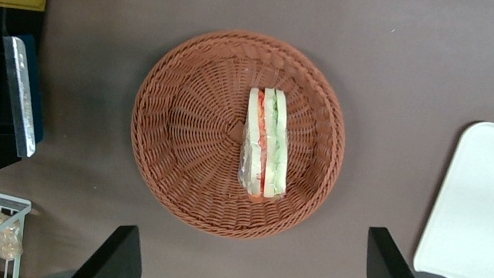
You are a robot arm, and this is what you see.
Which way — right or left — should the gripper move to back off from the basket located at (183, 132)?
(a) left
(b) right
(b)
Toward which side of the frame must the basket located at (183, 132) be moved to get to the sandwich? Pick left or right.
(a) left
(b) right
(b)
